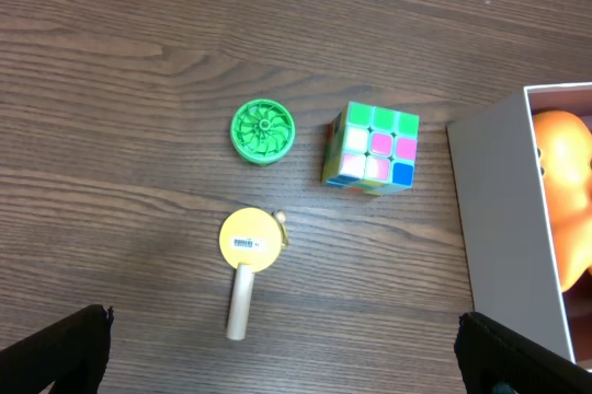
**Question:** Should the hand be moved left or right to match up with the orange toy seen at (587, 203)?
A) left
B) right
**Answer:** B

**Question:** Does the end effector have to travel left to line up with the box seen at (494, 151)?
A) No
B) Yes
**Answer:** A

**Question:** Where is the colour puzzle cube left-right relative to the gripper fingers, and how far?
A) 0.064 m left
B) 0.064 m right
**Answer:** B

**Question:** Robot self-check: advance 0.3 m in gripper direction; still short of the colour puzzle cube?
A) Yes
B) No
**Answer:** B

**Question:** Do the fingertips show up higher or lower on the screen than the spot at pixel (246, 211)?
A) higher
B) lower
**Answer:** B

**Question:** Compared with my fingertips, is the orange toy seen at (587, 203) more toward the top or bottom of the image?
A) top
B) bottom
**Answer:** A

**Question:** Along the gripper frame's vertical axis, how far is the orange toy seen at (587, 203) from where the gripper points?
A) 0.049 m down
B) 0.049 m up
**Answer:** A

